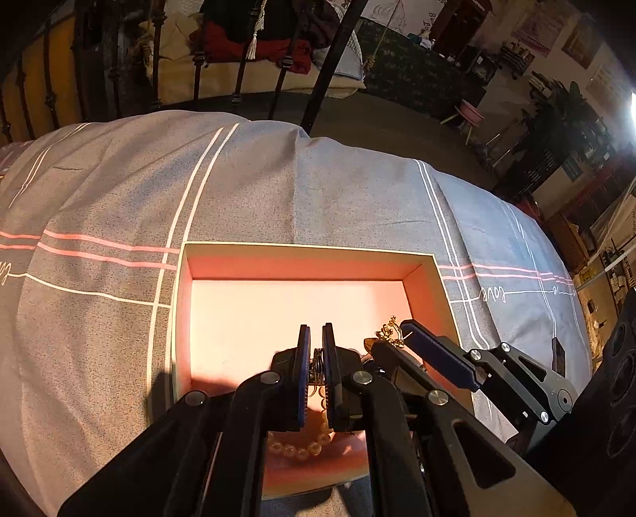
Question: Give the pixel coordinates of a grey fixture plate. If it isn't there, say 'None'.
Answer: None

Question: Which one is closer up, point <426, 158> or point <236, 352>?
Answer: Closer: point <236, 352>

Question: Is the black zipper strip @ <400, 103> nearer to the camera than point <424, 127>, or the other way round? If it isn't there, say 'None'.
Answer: None

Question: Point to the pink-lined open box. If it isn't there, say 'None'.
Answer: <302, 263>

